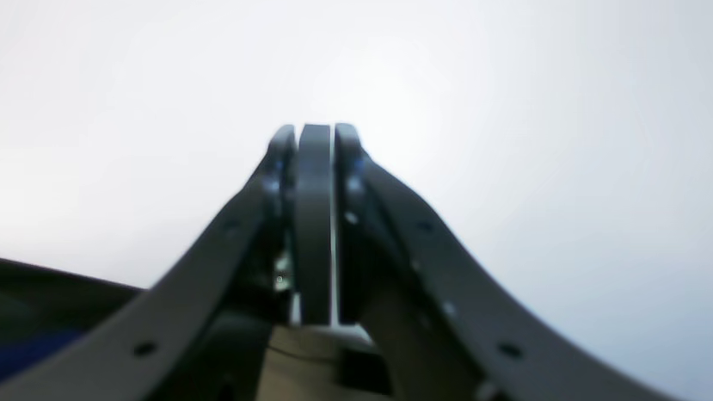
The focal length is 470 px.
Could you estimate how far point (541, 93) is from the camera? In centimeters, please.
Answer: About 17.8 centimeters.
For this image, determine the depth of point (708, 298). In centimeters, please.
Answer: About 17.0 centimeters.
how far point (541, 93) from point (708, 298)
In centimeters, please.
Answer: About 9.4 centimeters.
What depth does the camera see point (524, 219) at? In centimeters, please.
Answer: About 17.2 centimeters.
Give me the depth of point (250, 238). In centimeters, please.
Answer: About 8.1 centimeters.
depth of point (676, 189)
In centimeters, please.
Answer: About 17.4 centimeters.
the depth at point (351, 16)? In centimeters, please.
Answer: About 18.0 centimeters.
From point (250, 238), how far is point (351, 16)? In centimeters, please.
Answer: About 12.7 centimeters.
